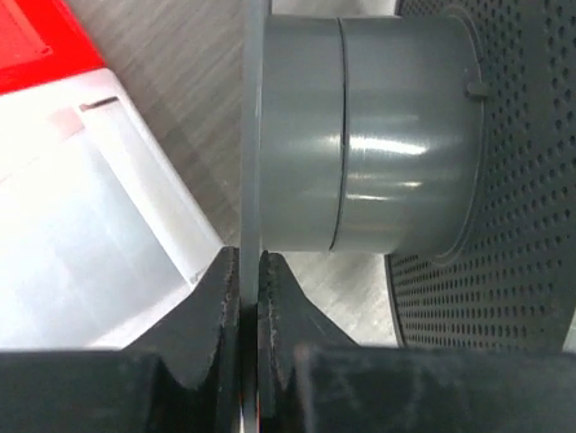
Q: Is the spot at pixel <374, 31> farther from the camera than the spot at pixel <17, 250>?
A: no
Q: How far does the spot at pixel <29, 202> lie from the point of view of this shot, in metres?
A: 0.289 metres, roughly.
Q: The spot at pixel <571, 130> is how far from the camera, in metres?
A: Approximately 0.113 metres.
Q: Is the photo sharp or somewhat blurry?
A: Somewhat blurry
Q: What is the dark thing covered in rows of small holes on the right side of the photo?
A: It is a dark grey perforated panel.
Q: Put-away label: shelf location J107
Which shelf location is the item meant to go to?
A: J107
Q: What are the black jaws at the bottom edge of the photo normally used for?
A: Gripping and holding objects
Q: The spot at pixel <91, 92> vs the spot seen at <33, 219>: is the first one farther from the camera?
A: no
